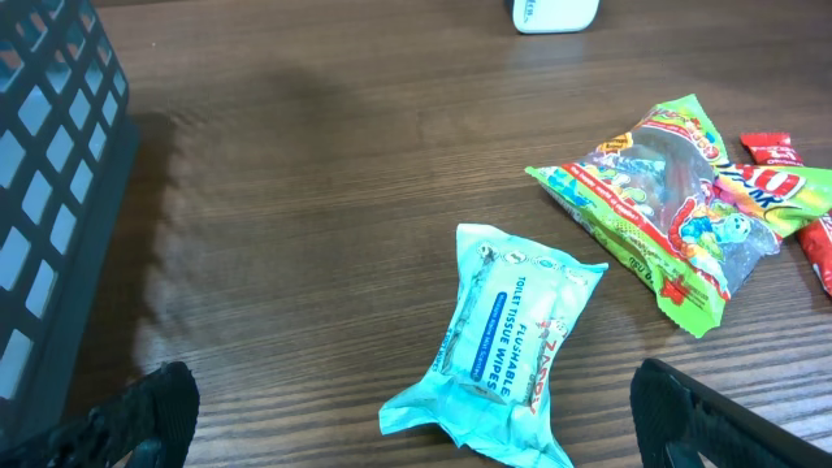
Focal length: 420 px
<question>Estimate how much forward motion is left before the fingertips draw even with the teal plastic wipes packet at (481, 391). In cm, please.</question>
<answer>5.5 cm</answer>
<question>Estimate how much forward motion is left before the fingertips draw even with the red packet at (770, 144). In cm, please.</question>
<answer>24.8 cm</answer>
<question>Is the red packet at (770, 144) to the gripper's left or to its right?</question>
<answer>right</answer>
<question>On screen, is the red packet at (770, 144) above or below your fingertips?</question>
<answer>above</answer>
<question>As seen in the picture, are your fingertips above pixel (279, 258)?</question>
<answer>no</answer>
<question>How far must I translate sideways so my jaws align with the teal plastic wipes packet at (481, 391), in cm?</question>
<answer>right 2.7 cm</answer>
